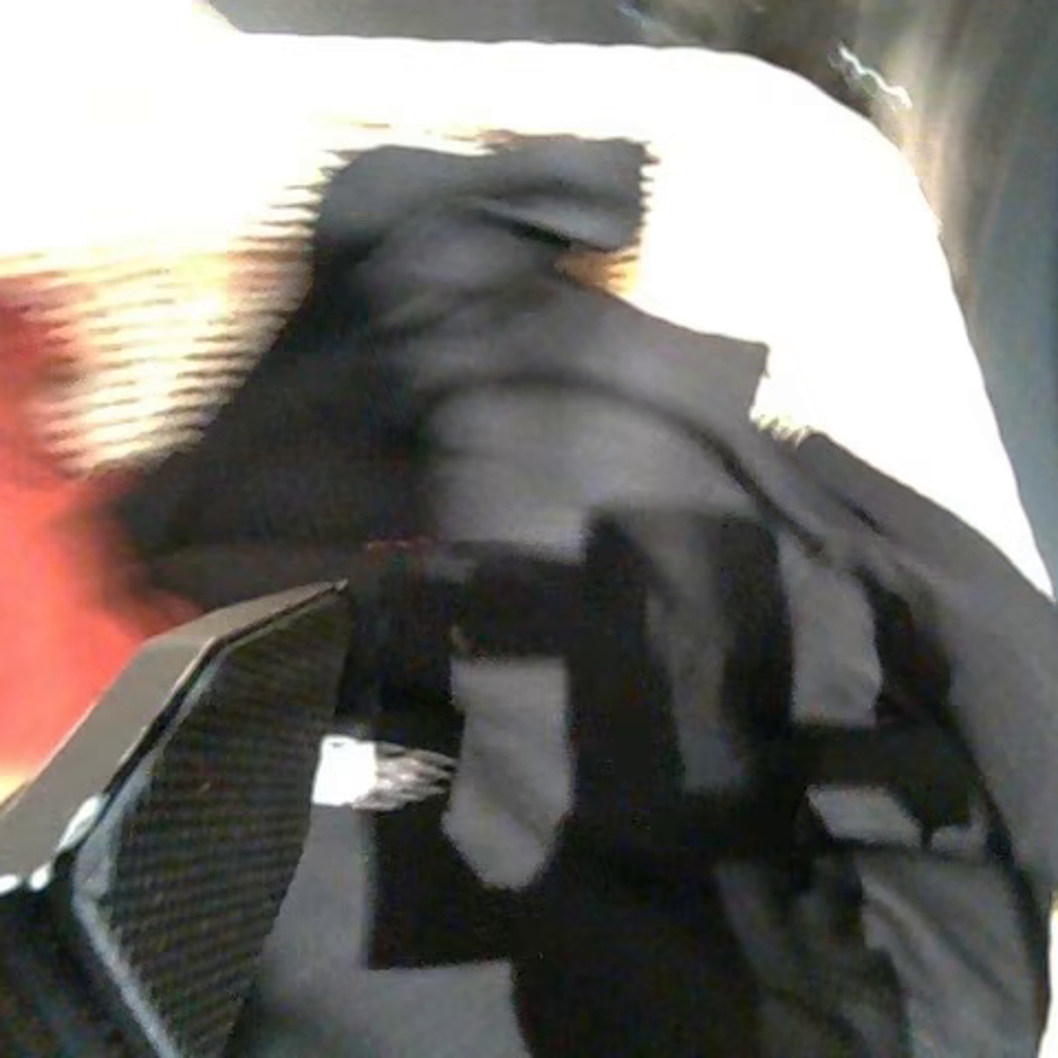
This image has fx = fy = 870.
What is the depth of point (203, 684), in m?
0.07
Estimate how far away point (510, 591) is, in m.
0.18
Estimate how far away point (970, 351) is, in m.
0.19
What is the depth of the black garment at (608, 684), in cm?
17.5
